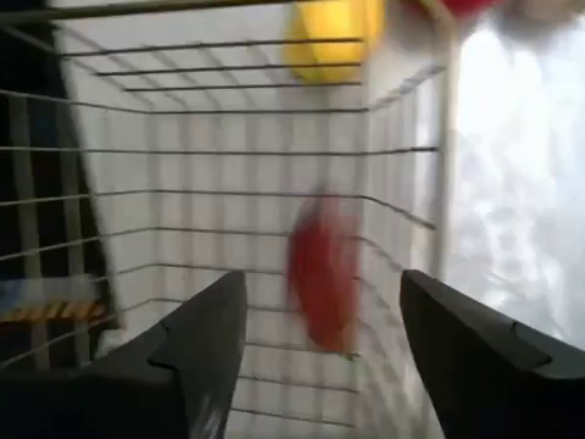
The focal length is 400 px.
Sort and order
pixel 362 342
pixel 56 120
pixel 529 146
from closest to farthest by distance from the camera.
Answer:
pixel 529 146
pixel 362 342
pixel 56 120

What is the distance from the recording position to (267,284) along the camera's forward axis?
278 millimetres

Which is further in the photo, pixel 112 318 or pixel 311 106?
pixel 112 318

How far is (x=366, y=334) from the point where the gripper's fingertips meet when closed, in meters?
0.17

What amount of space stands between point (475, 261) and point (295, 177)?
12.5 cm

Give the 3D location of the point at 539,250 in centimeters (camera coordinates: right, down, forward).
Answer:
(14.8, 1.9, 23.8)

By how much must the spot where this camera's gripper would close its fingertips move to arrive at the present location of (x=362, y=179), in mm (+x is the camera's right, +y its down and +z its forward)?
(36, -45, 146)

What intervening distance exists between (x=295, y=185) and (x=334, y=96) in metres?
0.06

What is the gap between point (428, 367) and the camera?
90mm

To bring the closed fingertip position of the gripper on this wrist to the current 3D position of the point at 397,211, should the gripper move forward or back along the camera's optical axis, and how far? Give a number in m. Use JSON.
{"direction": "forward", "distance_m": 0.143}

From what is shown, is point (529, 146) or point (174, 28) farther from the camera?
point (174, 28)

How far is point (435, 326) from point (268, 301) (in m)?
0.20

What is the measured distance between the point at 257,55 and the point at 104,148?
0.440 feet

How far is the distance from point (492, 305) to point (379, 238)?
0.266 ft

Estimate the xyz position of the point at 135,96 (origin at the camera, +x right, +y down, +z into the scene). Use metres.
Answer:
(-0.113, -0.088, 0.284)

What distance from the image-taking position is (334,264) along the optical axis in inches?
10.47

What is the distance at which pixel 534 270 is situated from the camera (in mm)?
240

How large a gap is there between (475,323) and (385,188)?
185 mm

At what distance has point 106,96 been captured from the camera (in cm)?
28.9

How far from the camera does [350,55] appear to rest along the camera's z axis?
8.54 inches

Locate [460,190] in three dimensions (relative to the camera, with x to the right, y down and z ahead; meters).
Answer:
(0.102, -0.017, 0.244)

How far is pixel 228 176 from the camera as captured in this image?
10.78 inches

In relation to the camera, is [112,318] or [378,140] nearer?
[378,140]

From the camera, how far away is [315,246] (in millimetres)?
267

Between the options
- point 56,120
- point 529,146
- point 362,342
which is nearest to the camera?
point 529,146

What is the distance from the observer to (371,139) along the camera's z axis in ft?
0.83

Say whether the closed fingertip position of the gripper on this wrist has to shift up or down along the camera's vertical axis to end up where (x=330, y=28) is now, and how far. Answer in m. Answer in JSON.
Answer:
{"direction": "up", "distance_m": 0.117}
